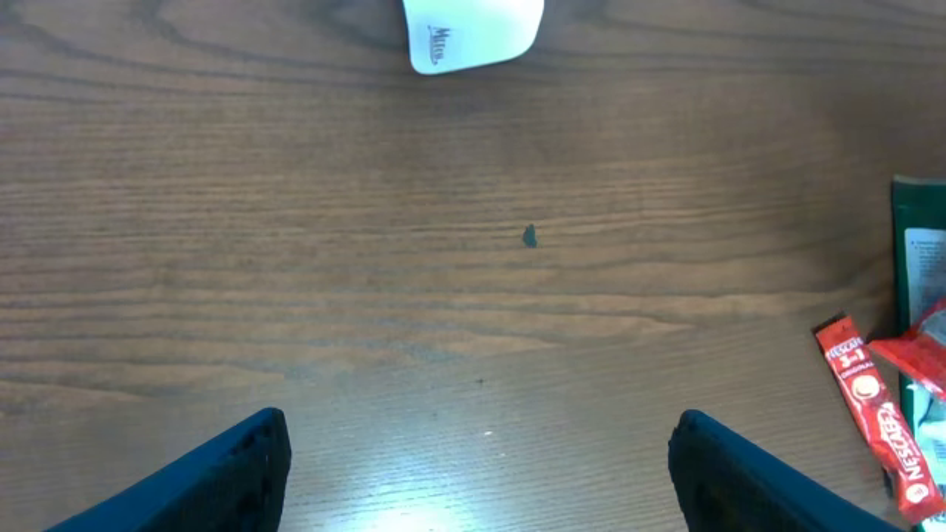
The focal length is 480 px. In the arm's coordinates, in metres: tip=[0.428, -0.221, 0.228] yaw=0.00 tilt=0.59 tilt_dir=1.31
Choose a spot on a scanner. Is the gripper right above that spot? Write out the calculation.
Scanner: pixel (473, 34)
Where the gripper would land: (416, 352)
Error right in the picture ≈ 0.029 m
Error up in the picture ≈ 0.203 m
Picture right, in the arm's axes = (cos(yaw), sin(yaw)) = (cos(0.00), sin(0.00)) = (1.000, 0.000)
Picture up, in the arm's axes = (-sin(yaw), cos(yaw)) = (0.000, 1.000)
Move = error right × picture right + error up × picture up = 0.029 × (1.000, 0.000) + 0.203 × (0.000, 1.000) = (0.029, 0.203) m
New position = tip + move = (0.428, -0.221) + (0.029, 0.203) = (0.457, -0.018) m
Distance to move = √(0.029² + 0.203²) = 0.205 m
Lined up (within 0.02 m)? 0.205 ≥ 0.02, so no
